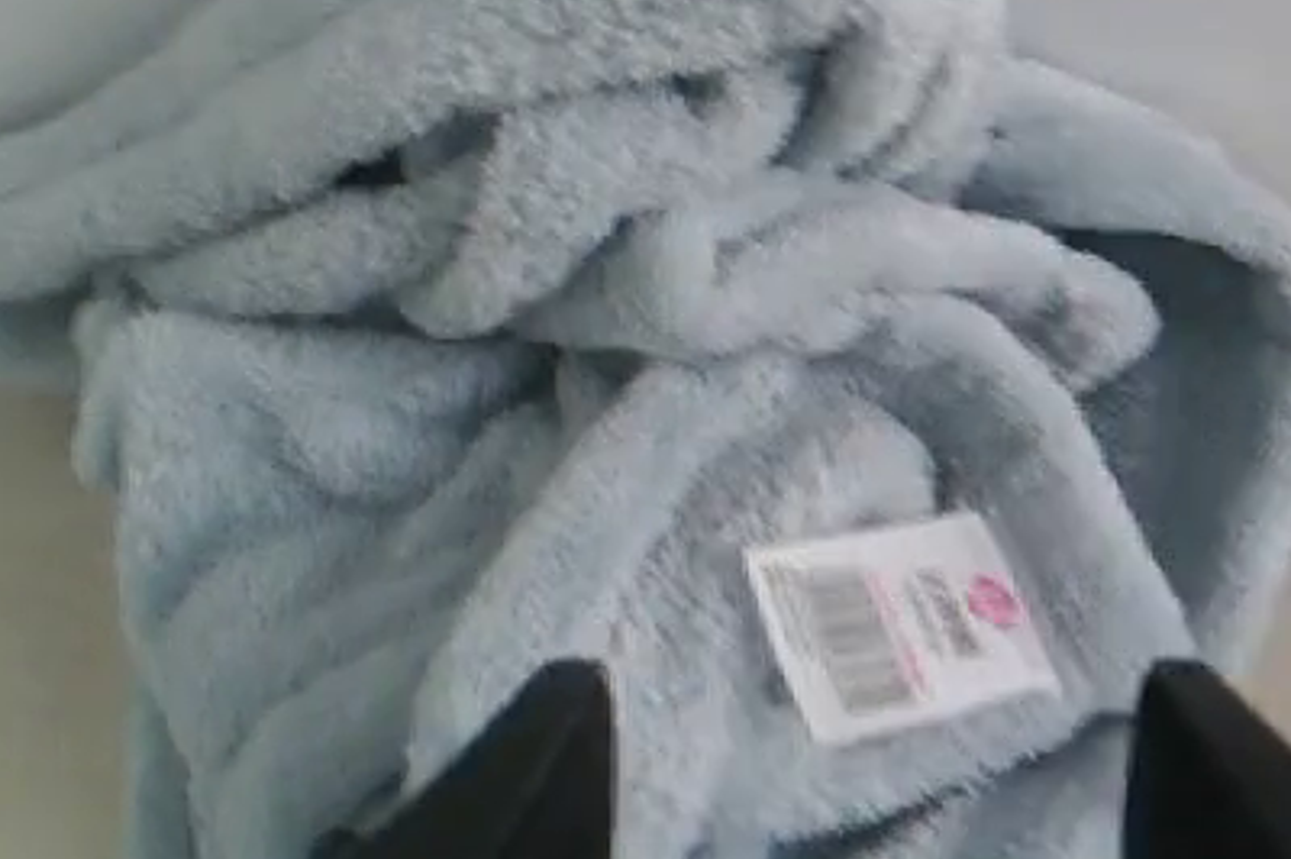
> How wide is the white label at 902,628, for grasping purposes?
Around 37mm
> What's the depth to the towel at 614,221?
Around 233mm
